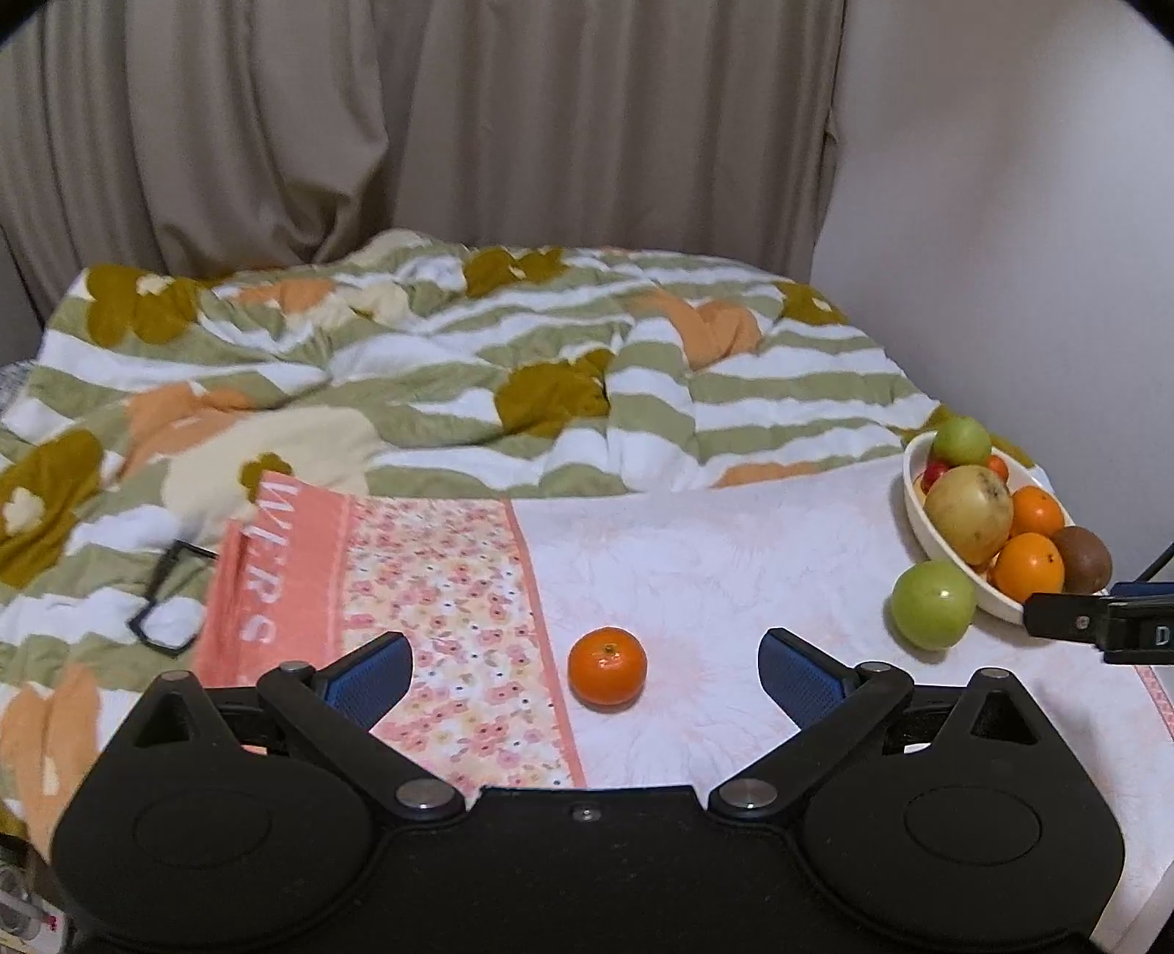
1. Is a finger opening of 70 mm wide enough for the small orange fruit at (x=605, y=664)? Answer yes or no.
Yes.
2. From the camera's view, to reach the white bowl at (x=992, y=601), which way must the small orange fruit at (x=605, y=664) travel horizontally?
Right.
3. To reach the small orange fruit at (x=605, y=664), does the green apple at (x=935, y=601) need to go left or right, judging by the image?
Left.
